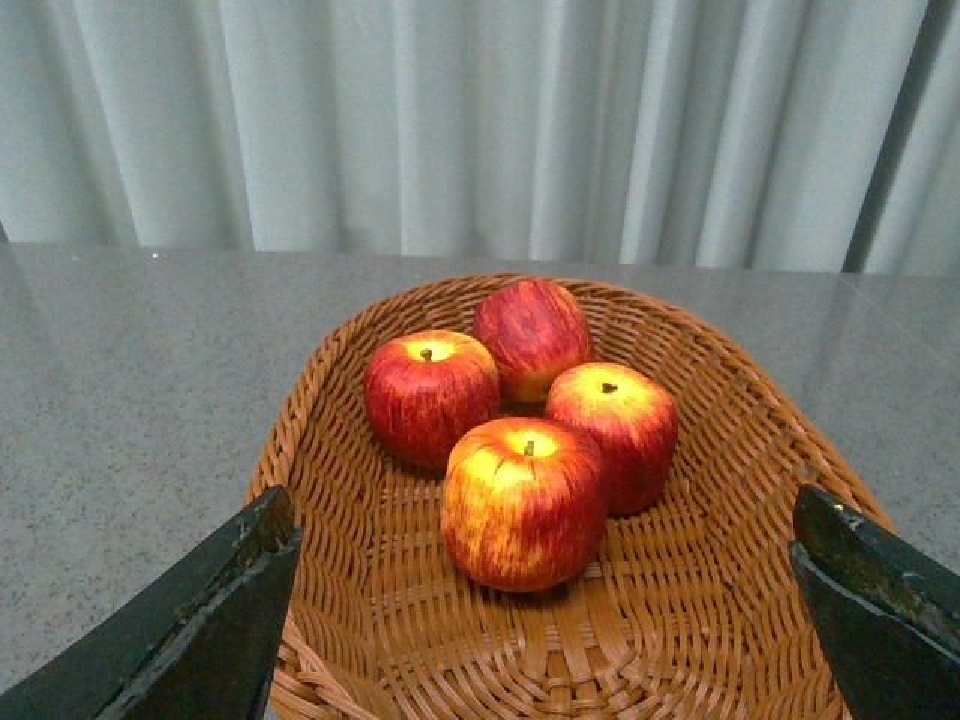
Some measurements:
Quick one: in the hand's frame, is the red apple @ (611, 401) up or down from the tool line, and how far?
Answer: down by 84 millimetres
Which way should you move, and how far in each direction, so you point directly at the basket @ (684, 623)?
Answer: right by 75 millimetres, down by 143 millimetres
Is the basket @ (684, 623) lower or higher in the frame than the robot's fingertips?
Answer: lower
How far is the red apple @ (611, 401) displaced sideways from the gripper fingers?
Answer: right by 53 millimetres
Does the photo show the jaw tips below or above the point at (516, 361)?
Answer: below
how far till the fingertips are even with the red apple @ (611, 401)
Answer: 158 millimetres
